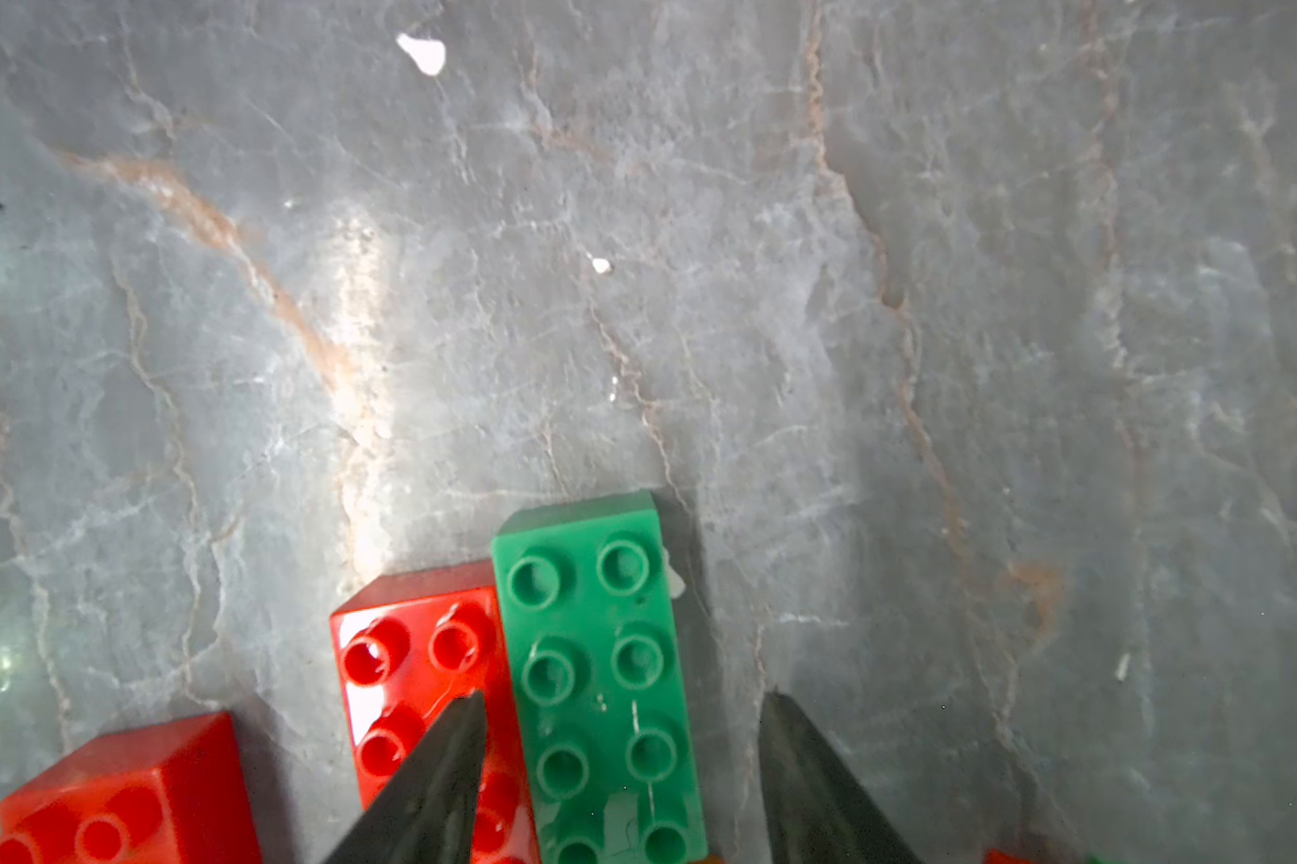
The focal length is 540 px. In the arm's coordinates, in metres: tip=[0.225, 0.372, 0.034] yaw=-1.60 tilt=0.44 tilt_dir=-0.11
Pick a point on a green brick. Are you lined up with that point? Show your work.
Green brick: at (577, 558)
Where the gripper would land: (628, 709)
Gap right in the picture: about -0.009 m
Gap up in the picture: about 0.026 m
Picture right, in the arm's axes = (cos(yaw), sin(yaw)) = (cos(-1.60), sin(-1.60)) = (-0.029, -1.000)
Picture up, in the arm's axes = (-sin(yaw), cos(yaw)) = (1.000, -0.029)
Move = gap right * picture right + gap up * picture up = -0.009 * (-0.029, -1.000) + 0.026 * (1.000, -0.029) = (0.026, 0.008) m
New position = tip + move = (0.225, 0.372) + (0.026, 0.008) = (0.251, 0.380) m
Length of the move = sqrt(0.026^2 + 0.008^2) = 0.027 m
Lined up (within 0.02 m)? 0.027 >= 0.02, so no
